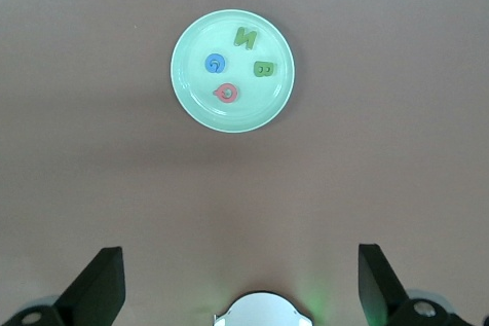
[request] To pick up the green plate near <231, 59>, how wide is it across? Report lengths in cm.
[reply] approximately 20 cm
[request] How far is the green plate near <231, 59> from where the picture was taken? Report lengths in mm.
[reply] approximately 654 mm
